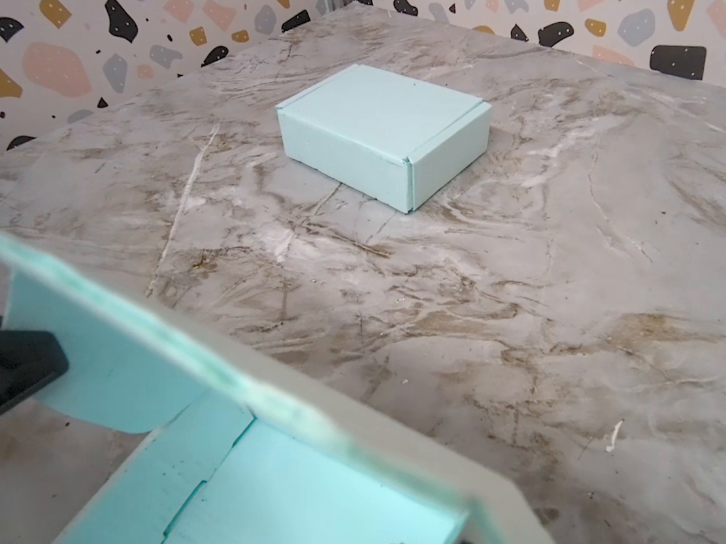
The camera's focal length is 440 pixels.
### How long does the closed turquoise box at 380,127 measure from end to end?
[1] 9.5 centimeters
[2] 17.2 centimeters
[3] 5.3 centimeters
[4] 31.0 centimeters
[2]

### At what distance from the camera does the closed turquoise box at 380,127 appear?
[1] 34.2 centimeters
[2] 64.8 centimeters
[1]

